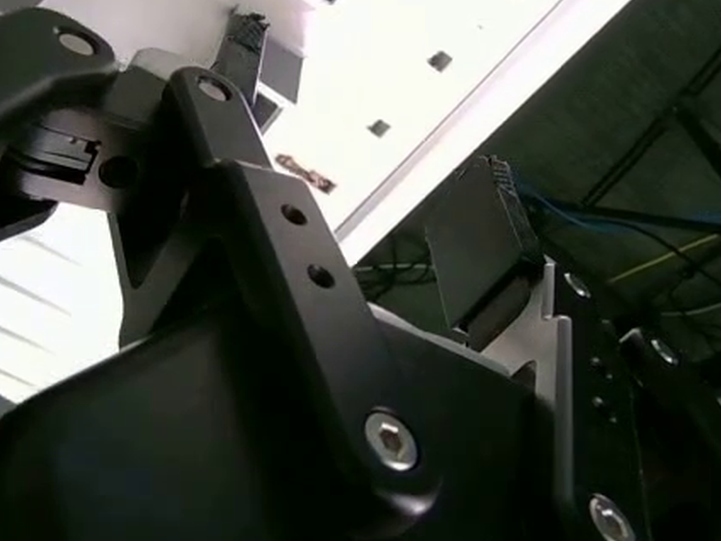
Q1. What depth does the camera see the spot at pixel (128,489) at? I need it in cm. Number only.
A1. 6.0

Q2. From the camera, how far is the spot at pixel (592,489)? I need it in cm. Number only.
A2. 8.2

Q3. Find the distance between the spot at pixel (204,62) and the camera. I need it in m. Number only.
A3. 0.271

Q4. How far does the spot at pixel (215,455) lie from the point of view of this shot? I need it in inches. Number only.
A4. 2.6

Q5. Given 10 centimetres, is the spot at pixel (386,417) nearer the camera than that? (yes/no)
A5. Yes

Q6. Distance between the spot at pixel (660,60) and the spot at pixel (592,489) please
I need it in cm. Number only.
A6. 121.1

